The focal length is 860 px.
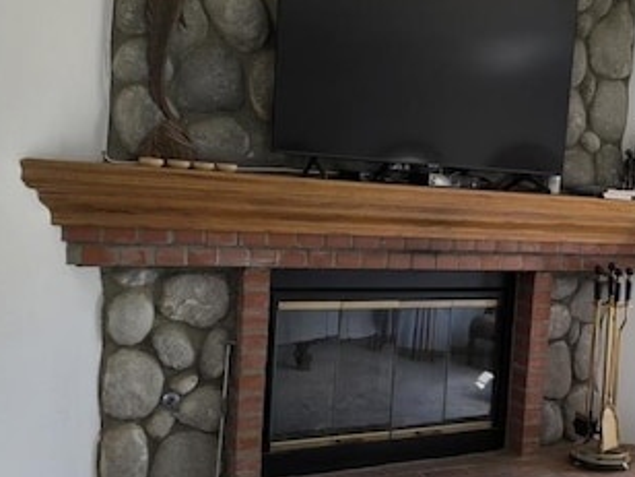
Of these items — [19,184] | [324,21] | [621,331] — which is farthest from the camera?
[621,331]

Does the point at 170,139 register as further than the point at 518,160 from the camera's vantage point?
No

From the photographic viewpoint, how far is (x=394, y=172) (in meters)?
3.18

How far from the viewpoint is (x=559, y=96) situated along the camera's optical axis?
3.45 meters

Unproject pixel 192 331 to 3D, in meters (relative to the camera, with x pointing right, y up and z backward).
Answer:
(-0.42, -0.32, -2.96)

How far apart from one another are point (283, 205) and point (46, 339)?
819 mm

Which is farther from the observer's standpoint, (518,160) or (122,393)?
(518,160)

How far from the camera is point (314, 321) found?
10.5 ft

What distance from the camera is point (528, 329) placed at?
11.4ft

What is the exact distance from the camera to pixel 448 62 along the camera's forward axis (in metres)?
3.24

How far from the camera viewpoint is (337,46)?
304 cm

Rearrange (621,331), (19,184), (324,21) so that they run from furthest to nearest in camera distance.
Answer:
(621,331) → (324,21) → (19,184)

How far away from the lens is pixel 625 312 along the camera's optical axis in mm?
3644

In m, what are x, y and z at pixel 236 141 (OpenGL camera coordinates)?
(-0.27, 0.33, -3.02)

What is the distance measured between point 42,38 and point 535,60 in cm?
184

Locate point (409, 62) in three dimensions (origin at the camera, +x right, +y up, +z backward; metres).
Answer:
(0.34, 0.64, -3.16)

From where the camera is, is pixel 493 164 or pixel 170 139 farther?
pixel 493 164

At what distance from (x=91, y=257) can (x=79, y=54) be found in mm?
606

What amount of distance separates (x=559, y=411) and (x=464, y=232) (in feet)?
3.51

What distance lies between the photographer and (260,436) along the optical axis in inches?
119

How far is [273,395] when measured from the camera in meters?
3.14

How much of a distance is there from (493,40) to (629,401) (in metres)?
1.72

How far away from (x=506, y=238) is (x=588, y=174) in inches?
25.8
